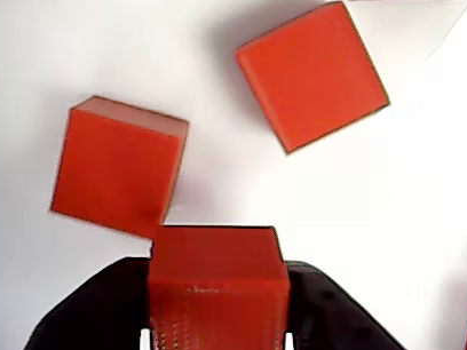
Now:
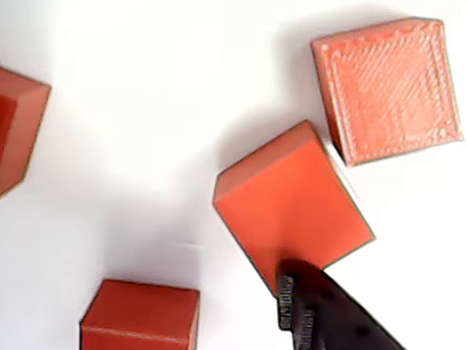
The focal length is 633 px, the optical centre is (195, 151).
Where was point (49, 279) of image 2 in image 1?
[52, 98]
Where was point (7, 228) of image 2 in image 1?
[24, 39]
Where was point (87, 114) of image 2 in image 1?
out of view
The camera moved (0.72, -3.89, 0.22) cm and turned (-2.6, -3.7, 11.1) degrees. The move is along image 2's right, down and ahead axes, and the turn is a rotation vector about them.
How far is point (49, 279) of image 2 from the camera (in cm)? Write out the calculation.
Match in image 1: (52, 98)
Lens distortion: too large to triangulate
Depth by eye ≈ 12.8 cm
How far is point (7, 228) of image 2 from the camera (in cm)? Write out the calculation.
Match in image 1: (24, 39)
Lens distortion: too large to triangulate
Depth by eye ≈ 12.6 cm
